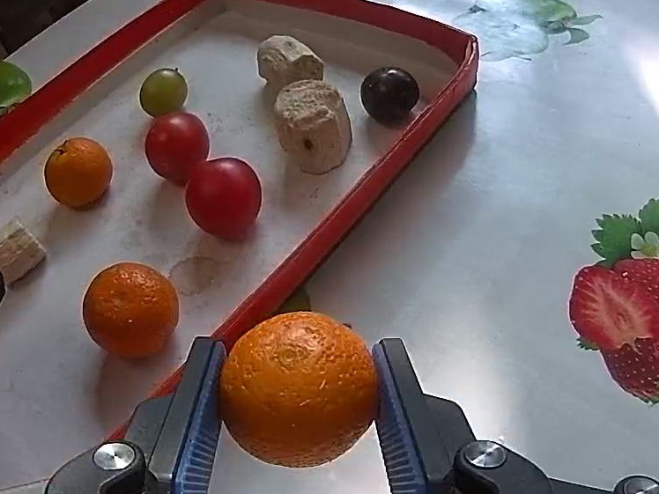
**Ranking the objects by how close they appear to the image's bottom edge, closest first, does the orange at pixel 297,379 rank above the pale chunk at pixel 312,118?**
yes

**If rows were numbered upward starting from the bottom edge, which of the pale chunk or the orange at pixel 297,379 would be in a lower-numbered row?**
the orange

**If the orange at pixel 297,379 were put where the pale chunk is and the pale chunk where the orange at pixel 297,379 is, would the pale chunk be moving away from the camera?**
no

